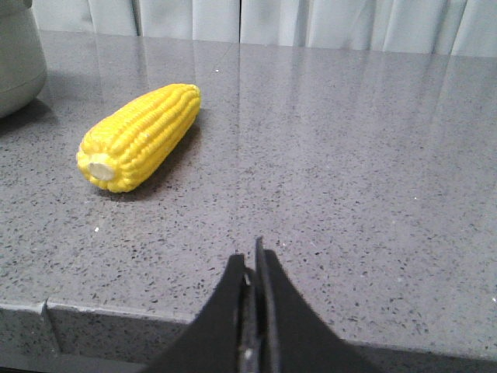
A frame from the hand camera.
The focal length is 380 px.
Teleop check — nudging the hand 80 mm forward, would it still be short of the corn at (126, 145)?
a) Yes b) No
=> a
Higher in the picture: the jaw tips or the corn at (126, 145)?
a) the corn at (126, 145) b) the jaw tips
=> a
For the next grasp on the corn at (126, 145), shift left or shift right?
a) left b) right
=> a
